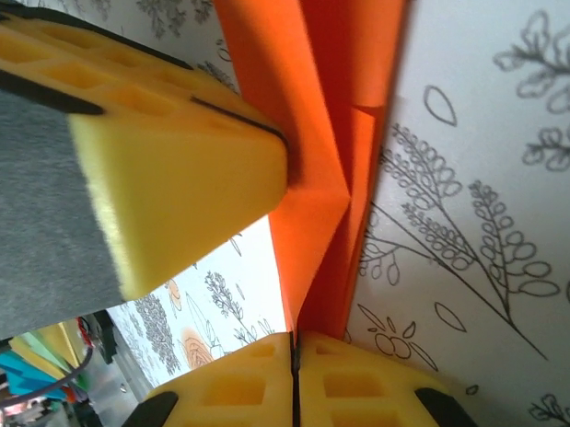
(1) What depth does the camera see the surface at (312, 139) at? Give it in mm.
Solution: About 71 mm.
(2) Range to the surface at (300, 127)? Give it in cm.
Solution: Around 7.2 cm.
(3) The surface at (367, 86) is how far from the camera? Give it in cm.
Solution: 6.0 cm or so.
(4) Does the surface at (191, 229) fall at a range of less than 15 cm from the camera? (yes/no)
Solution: Yes
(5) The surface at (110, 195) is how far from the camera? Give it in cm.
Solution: It's 5.4 cm away.
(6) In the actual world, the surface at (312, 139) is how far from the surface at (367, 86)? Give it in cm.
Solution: About 1.5 cm, straight-line.
